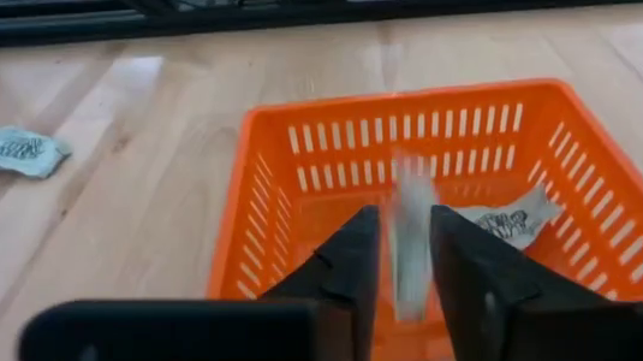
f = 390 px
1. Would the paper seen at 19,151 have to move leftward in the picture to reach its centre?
No
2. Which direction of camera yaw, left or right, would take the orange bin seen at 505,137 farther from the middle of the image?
Left
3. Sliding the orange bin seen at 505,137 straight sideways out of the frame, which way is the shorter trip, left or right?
Right
